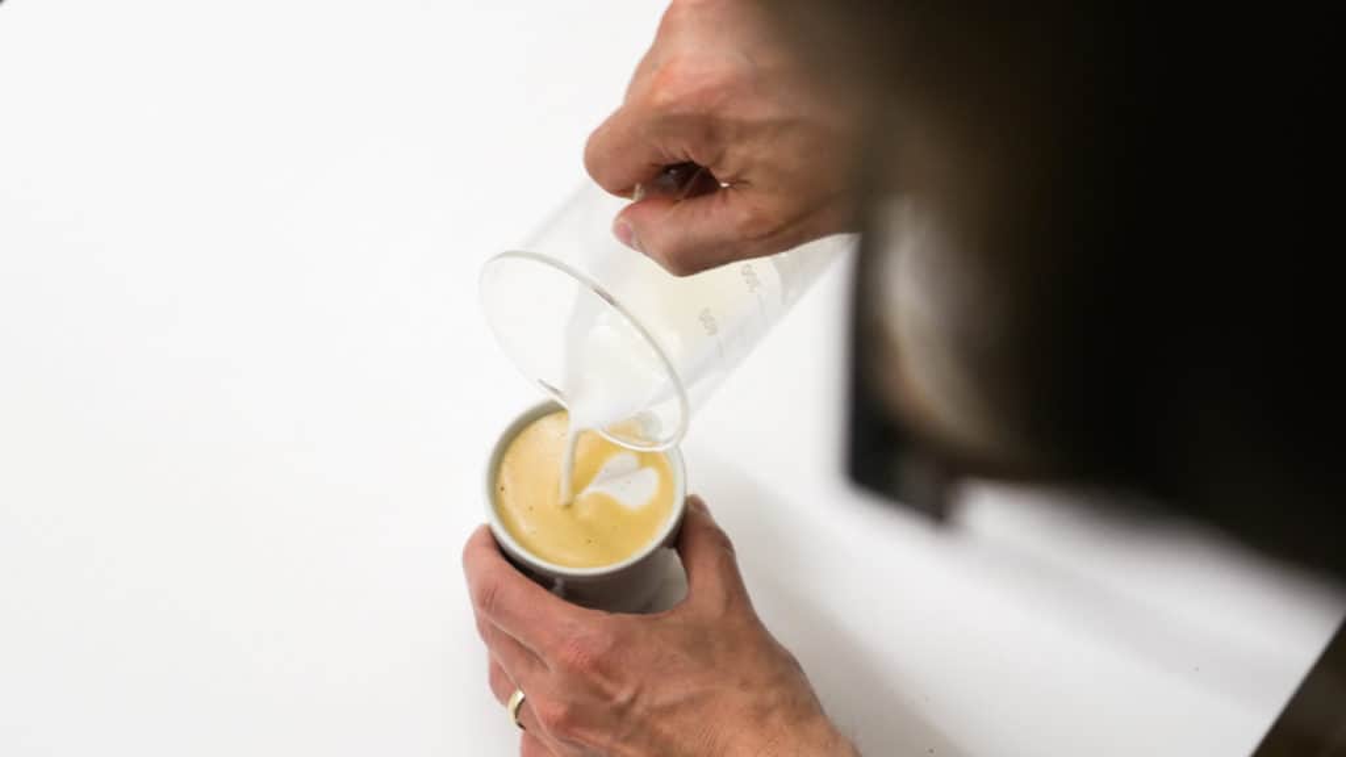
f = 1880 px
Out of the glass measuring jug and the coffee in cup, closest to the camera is the glass measuring jug.
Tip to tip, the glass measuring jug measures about 132 mm.
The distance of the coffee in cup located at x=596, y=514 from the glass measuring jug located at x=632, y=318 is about 135 mm.
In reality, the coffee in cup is 87 mm wide.
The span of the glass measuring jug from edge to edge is 88 mm.
